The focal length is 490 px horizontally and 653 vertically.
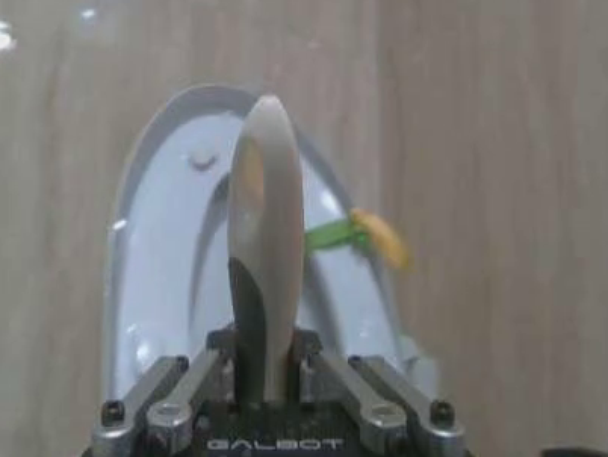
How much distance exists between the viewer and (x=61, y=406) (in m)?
0.76

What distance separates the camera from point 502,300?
89.0 cm

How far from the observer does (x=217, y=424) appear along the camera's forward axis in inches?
5.10

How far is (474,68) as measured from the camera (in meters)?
0.95

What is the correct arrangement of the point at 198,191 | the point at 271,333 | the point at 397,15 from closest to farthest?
the point at 271,333
the point at 198,191
the point at 397,15

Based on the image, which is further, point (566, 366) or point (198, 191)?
point (566, 366)

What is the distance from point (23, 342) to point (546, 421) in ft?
2.69

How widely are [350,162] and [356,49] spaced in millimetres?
211

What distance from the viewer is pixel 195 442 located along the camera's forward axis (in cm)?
12.3

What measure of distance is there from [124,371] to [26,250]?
1.271 ft

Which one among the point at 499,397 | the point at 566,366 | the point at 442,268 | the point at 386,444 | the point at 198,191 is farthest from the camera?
the point at 442,268

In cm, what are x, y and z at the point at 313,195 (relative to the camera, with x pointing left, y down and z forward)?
(-1.1, -3.4, 69.1)

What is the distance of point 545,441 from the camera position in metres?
0.83

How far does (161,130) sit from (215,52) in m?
0.39

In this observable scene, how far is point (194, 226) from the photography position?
0.58 meters

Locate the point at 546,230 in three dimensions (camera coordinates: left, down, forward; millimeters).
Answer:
(-381, 1, 834)

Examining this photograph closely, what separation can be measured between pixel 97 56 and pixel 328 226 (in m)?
0.48

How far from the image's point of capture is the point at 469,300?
94.2 centimetres

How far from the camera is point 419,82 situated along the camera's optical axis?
1052mm

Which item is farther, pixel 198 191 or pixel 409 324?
pixel 409 324

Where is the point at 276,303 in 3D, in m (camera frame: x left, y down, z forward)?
(0.010, 0.018, 0.164)

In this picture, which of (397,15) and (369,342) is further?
(397,15)

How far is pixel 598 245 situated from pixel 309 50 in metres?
0.61
